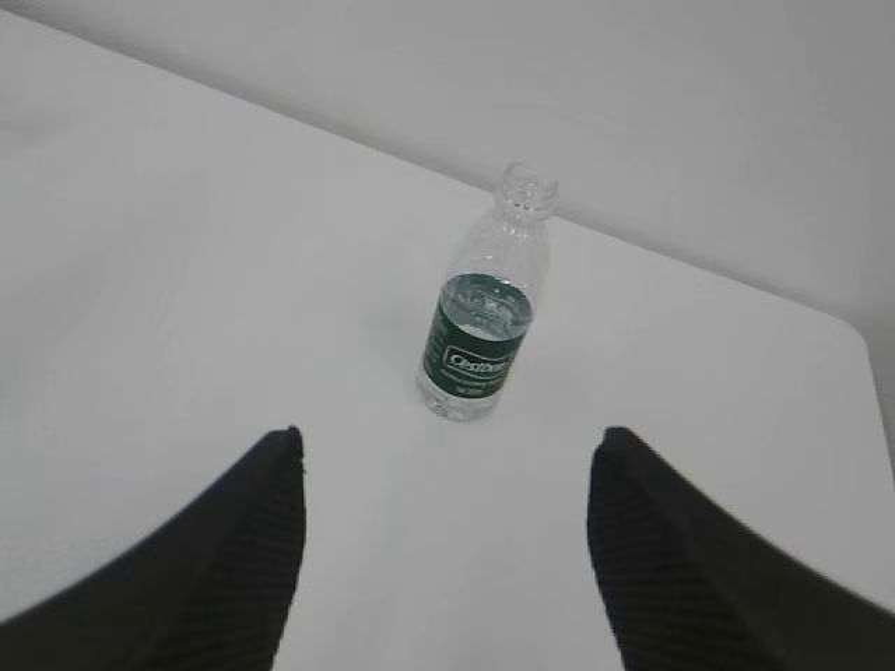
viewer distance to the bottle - 387 millimetres
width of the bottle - 54 millimetres
